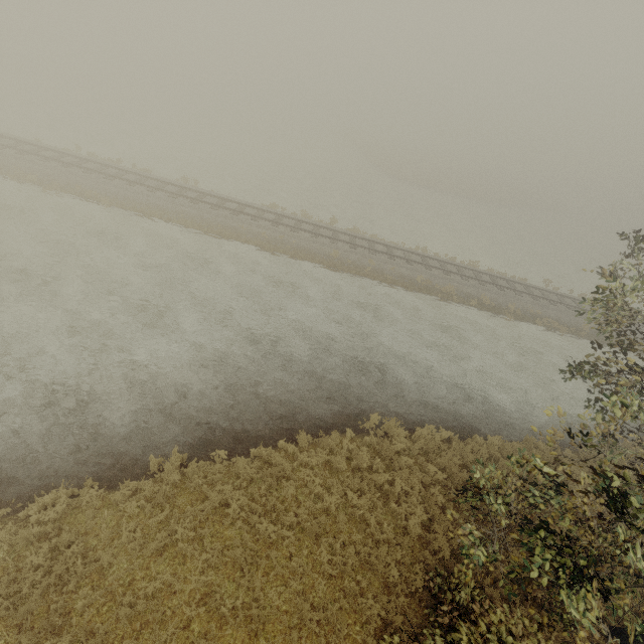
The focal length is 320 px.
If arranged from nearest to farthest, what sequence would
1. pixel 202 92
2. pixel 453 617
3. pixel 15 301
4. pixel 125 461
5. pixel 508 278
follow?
pixel 453 617
pixel 125 461
pixel 15 301
pixel 508 278
pixel 202 92

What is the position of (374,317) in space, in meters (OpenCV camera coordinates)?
(2.98, -0.26, 18.16)

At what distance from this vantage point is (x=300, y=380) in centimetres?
1309

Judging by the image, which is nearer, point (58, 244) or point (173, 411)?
point (173, 411)

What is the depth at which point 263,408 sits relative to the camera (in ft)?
38.2

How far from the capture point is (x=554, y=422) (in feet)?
49.4

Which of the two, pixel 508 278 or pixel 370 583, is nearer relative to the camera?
pixel 370 583

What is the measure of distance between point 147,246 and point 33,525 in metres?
14.5

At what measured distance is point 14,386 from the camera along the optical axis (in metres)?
10.1

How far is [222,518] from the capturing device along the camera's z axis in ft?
28.1

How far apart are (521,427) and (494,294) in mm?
11652

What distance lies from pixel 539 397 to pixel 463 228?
2605 cm

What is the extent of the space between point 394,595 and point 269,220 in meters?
20.8

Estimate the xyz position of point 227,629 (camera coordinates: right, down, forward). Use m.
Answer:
(-2.01, 6.58, 6.89)

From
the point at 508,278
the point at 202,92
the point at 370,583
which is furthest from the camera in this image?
the point at 202,92

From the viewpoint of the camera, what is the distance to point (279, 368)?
13328 millimetres

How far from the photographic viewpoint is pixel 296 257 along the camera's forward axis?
2111 cm

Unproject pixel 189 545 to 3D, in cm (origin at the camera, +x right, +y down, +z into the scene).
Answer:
(-321, 543, 781)

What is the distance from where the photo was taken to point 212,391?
11664 mm

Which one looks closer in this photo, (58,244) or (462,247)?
(58,244)

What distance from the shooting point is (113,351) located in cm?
1205
